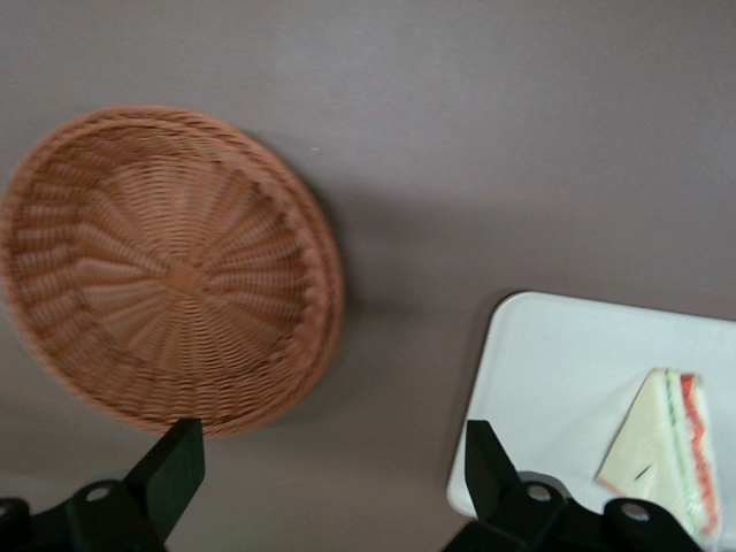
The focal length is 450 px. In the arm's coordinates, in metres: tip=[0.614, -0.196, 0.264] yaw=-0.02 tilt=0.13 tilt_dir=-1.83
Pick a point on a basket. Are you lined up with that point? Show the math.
Basket: at (173, 275)
Spot straight below the gripper: (364, 258)
Gap right in the image: about -0.178 m
Gap up in the image: about -0.013 m
Image right, in the arm's axes = (cos(yaw), sin(yaw)) = (cos(-0.02), sin(-0.02)) = (1.000, -0.020)
Image up, in the arm's axes = (-sin(yaw), cos(yaw)) = (0.020, 1.000)
Move = gap right * image right + gap up * image up = -0.178 * (1.000, -0.020) + (-0.013) * (0.020, 1.000) = (-0.178, -0.009) m
Goal = tip + move = (0.614, -0.196) + (-0.178, -0.009) = (0.436, -0.205) m
Distance to move = sqrt((-0.178)^2 + (-0.009)^2) = 0.178 m
Lined up (within 0.02 m)? 0.178 >= 0.02, so no
